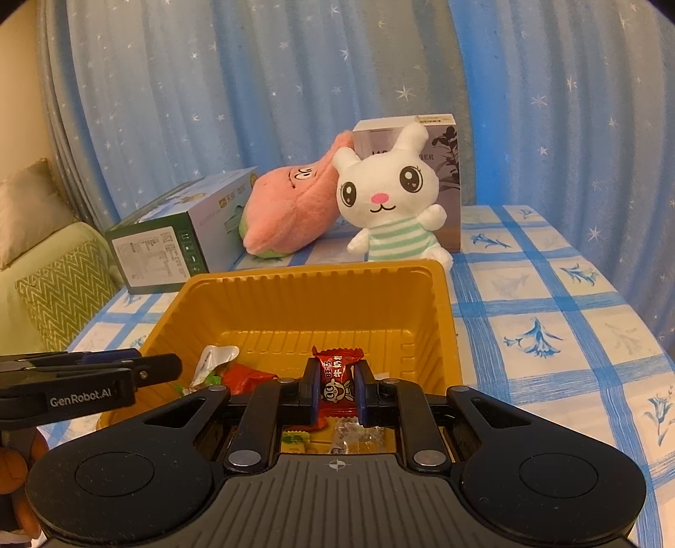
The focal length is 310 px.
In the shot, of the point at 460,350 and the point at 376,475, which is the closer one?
the point at 376,475

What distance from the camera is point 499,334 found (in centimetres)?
28.5

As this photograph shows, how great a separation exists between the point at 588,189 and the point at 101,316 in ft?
3.113

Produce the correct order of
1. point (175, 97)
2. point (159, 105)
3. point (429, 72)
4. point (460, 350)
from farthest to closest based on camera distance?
point (159, 105), point (175, 97), point (429, 72), point (460, 350)

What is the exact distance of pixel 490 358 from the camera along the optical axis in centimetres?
26.6

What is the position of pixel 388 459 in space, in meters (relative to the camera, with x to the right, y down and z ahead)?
(0.010, 0.034, 0.057)

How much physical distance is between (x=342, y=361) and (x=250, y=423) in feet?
0.234

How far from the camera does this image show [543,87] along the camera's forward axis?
1.304ft

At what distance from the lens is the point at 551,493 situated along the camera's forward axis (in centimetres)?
3.9

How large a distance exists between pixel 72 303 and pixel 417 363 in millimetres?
1176

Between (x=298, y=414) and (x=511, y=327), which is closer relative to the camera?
(x=298, y=414)

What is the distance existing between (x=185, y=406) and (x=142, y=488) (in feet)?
0.122

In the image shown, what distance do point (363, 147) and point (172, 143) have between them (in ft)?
2.335

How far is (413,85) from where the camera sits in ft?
1.483

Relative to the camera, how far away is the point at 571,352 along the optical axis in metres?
0.242

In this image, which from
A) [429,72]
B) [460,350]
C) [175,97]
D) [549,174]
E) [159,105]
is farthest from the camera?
[159,105]

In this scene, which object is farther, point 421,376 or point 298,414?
point 421,376

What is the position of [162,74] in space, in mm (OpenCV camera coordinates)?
(-495, -615, 634)

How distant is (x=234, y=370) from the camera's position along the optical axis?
27.1 cm

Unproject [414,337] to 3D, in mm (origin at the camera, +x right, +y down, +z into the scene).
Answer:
(74, 44, 295)

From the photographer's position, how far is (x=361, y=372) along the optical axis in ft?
0.390

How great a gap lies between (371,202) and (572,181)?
17.71 inches

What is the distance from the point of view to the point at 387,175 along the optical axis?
32.3 cm
